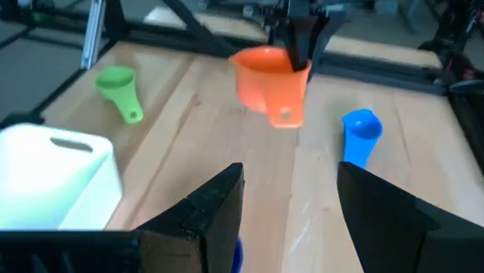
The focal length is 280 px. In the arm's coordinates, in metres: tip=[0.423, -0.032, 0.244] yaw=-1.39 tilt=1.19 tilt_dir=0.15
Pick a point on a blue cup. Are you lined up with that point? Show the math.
Blue cup: pixel (362, 123)
Going straight down, the gripper lands: below the image
Gap right in the image ≈ 0.178 m
Gap up in the image ≈ 0.285 m
Image right, in the arm's axes = (cos(yaw), sin(yaw)) = (cos(-1.39), sin(-1.39)) = (0.180, -0.984)
Image up, in the arm's axes = (-sin(yaw), cos(yaw)) = (0.984, 0.180)
Move = gap right · image right + gap up · image up = 0.178 · (0.180, -0.984) + 0.285 · (0.984, 0.180) = (0.312, -0.124) m
Goal = tip + move = (0.423, -0.032) + (0.312, -0.124) = (0.735, -0.156) m
Length of the move = √(0.312² + (-0.124)²) = 0.336 m
Lined up (within 0.02 m)? 0.336 ≥ 0.02, so no
